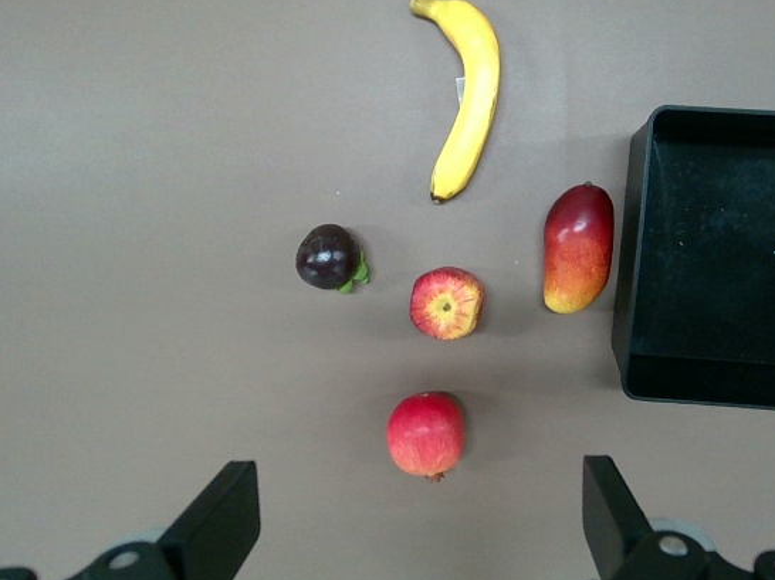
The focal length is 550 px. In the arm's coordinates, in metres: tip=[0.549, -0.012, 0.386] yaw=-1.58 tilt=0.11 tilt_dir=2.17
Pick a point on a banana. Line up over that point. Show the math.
Banana: pixel (459, 19)
Where the gripper would land: (482, 266)
Offset right in the picture: about -0.017 m
Offset up in the picture: about 0.229 m
Picture right, in the arm's axes = (cos(yaw), sin(yaw)) = (cos(-1.58), sin(-1.58)) = (-0.009, -1.000)
Picture up, in the arm's axes = (-sin(yaw), cos(yaw)) = (1.000, -0.009)
Move = offset right * picture right + offset up * picture up = -0.017 * (-0.009, -1.000) + 0.229 * (1.000, -0.009) = (0.229, 0.015) m
New position = tip + move = (0.549, -0.012) + (0.229, 0.015) = (0.778, 0.003) m
Distance to move = sqrt(0.229^2 + 0.015^2) = 0.229 m
Lined up before the move (within 0.02 m)? 0.229 >= 0.02, so no
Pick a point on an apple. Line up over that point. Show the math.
Apple: pixel (446, 298)
Where the gripper would land: (482, 266)
Offset right in the picture: about -0.031 m
Offset up in the picture: about -0.019 m
Picture right, in the arm's axes = (cos(yaw), sin(yaw)) = (cos(-1.58), sin(-1.58)) = (-0.009, -1.000)
Picture up, in the arm's axes = (-sin(yaw), cos(yaw)) = (1.000, -0.009)
Move = offset right * picture right + offset up * picture up = -0.031 * (-0.009, -1.000) + (-0.019) * (1.000, -0.009) = (-0.019, 0.031) m
New position = tip + move = (0.549, -0.012) + (-0.019, 0.031) = (0.530, 0.019) m
Distance to move = sqrt((-0.019)^2 + 0.031^2) = 0.036 m
Lined up before the move (within 0.02 m)? 0.036 >= 0.02, so no
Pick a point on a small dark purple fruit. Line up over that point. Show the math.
Small dark purple fruit: pixel (330, 255)
Where the gripper would land: (482, 266)
Offset right in the picture: about -0.137 m
Offset up in the picture: about 0.020 m
Picture right, in the arm's axes = (cos(yaw), sin(yaw)) = (cos(-1.58), sin(-1.58)) = (-0.009, -1.000)
Picture up, in the arm's axes = (-sin(yaw), cos(yaw)) = (1.000, -0.009)
Move = offset right * picture right + offset up * picture up = -0.137 * (-0.009, -1.000) + 0.020 * (1.000, -0.009) = (0.021, 0.137) m
New position = tip + move = (0.549, -0.012) + (0.021, 0.137) = (0.570, 0.125) m
Distance to move = sqrt(0.021^2 + 0.137^2) = 0.139 m
Lined up before the move (within 0.02 m)? 0.139 >= 0.02, so no
